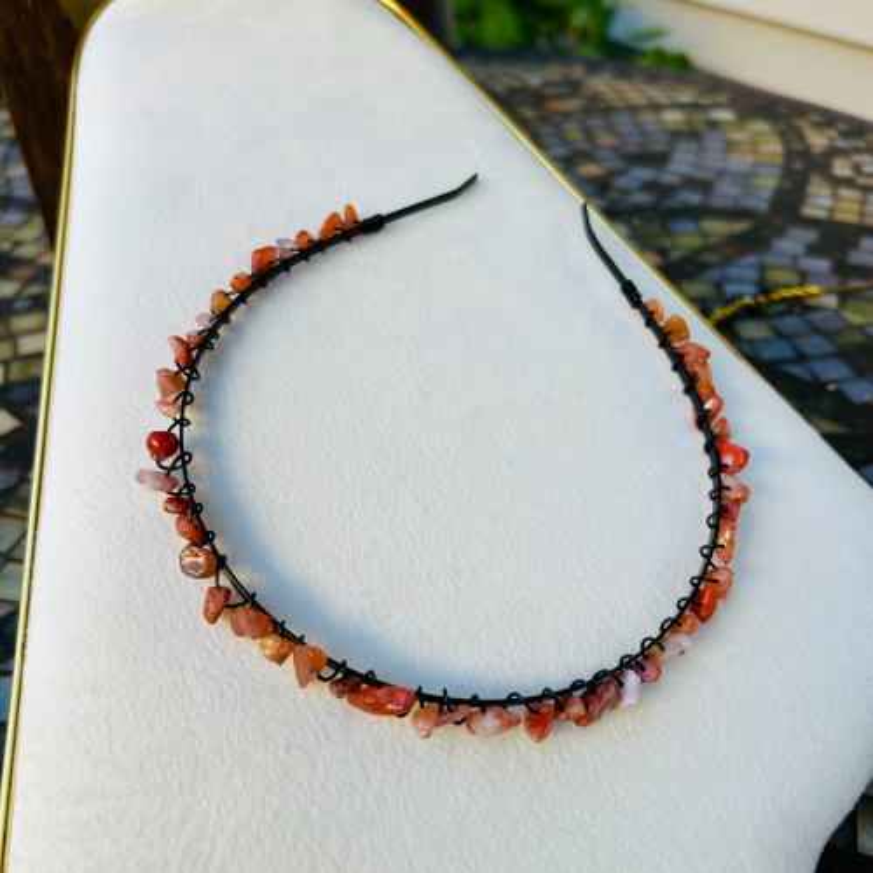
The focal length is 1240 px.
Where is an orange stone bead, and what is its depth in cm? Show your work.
Location: (383, 701)
Endpoints: (350, 699), (414, 701)
Span in the image = √((414 − 350)² + (701 − 699)²) = 64 px
Physical span ≈ 1.5 cm
Distance from the camera = focal length × physical span ÷ span in the image = 1240 × 1.5 ÷ 64 = 29.1 cm
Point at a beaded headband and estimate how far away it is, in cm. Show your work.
Location: (357, 680)
Endpoints: (152, 433), (718, 601)
Span in the image = √((718 − 152)² + (601 − 433)²) = 590 px
Physical span ≈ 14.2 cm
Distance from the camera = focal length × physical span ÷ span in the image = 1240 × 14.2 ÷ 590 = 29.8 cm
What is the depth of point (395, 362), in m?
0.343
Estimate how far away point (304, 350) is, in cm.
34.3
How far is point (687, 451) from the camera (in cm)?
33.9
